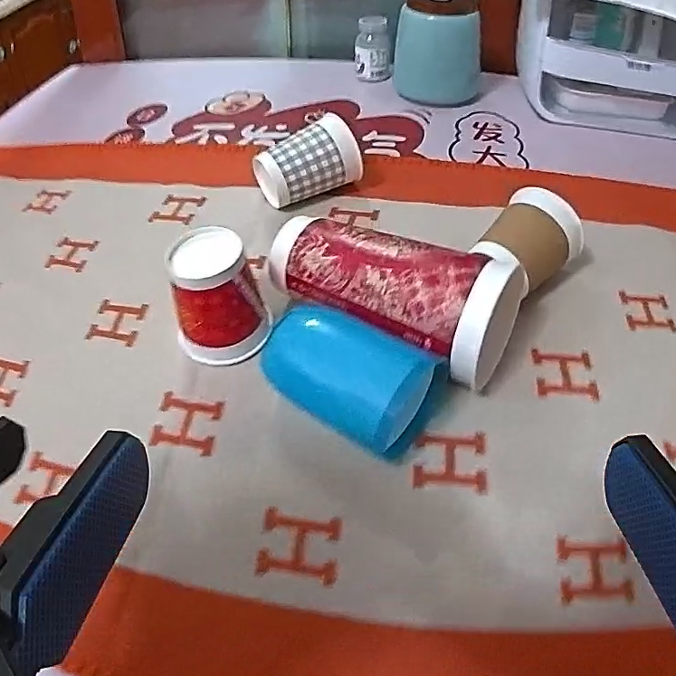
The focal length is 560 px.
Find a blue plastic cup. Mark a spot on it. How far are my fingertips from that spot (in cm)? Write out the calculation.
Where the fingertips would meet: at (380, 440), depth ≈ 12.9 cm
Blue plastic cup: at (347, 377), depth ≈ 31.7 cm
Forward = object depth − fingertip depth = 31.7 − 12.9 = 18.8 cm
Right of the fingertips ≈ -1.7 cm
Down from the fingertips ≈ 1.6 cm
Straight-line distance = √(forward² + right² + down²) = √(18.8² + (-1.7)² + 1.6²) = 18.9 cm
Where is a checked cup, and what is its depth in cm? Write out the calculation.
Position in the image: (309, 160)
Edge pixels: (294, 132), (321, 194)
Size in the image = √((321 − 294)² + (194 − 132)²) = 68 px
True size ≈ 6.3 cm
Depth = focal length × true size / size in the image = 560 × 6.3 / 68 = 51.9 cm
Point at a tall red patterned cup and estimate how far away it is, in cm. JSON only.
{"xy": [397, 291], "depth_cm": 35.0}
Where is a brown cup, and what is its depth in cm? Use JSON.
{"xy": [533, 237], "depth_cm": 41.2}
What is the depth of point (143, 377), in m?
0.379
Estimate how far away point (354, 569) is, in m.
0.286
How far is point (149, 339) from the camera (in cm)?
40.5
